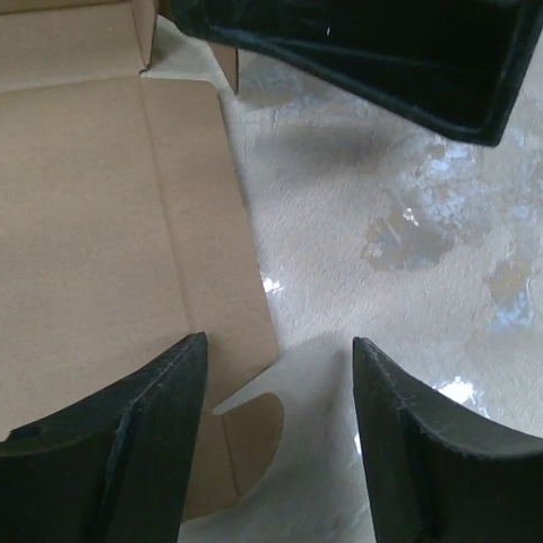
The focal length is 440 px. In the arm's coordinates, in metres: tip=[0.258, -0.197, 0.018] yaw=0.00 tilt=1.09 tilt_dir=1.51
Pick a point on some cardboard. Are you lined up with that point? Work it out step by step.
Cardboard: at (94, 242)
Spot straight below the gripper: (277, 349)
Error right in the picture: about -0.065 m
Error up in the picture: about 0.036 m
Picture right, in the arm's axes = (cos(yaw), sin(yaw)) = (cos(0.00), sin(0.00)) = (1.000, 0.000)
Picture up, in the arm's axes = (-sin(yaw), cos(yaw)) = (0.000, 1.000)
Move = error right * picture right + error up * picture up = -0.065 * (1.000, 0.000) + 0.036 * (0.000, 1.000) = (-0.065, 0.036) m
Target = tip + move = (0.258, -0.197) + (-0.065, 0.036) = (0.193, -0.161) m
Distance to move = sqrt((-0.065)^2 + 0.036^2) = 0.074 m
Lined up (within 0.02 m)? 0.074 >= 0.02, so no
